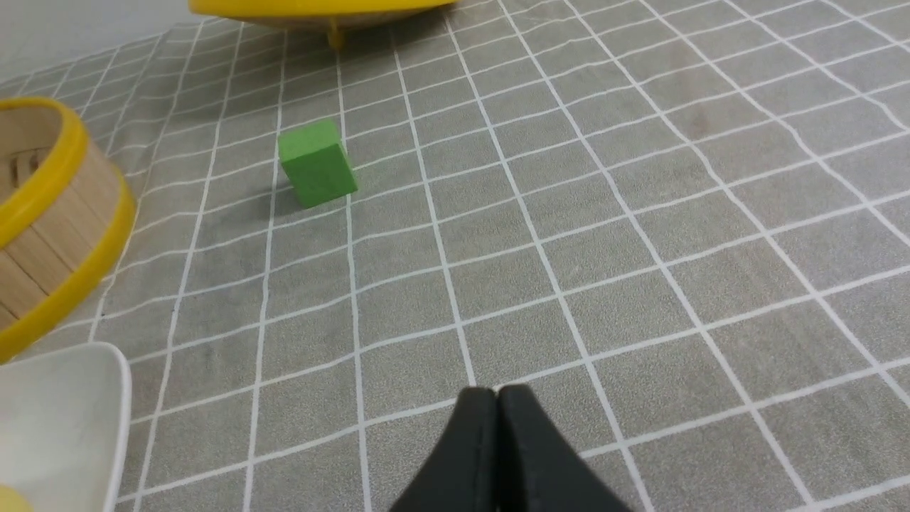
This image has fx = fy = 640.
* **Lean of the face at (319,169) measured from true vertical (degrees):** 0
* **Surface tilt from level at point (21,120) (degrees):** 74
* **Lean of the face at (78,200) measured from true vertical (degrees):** 2
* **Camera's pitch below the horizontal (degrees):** 41
